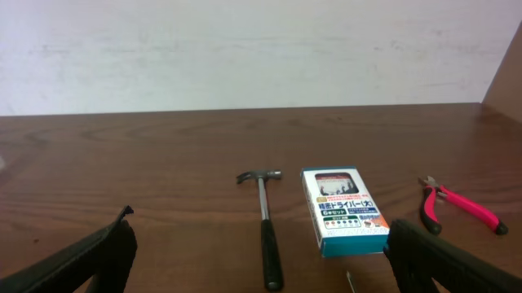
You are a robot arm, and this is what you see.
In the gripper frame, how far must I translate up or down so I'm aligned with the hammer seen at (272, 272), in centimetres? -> 14.6 down
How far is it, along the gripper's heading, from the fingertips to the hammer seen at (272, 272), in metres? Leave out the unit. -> 0.109
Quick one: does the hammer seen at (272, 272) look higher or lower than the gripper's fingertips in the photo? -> lower
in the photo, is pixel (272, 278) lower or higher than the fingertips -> lower
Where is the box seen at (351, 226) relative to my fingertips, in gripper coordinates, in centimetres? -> 9.9 to the right, then 12.7 down, then 15.1 forward
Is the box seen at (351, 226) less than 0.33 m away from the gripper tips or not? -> yes
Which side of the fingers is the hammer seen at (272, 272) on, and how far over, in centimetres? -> 1.3 to the right
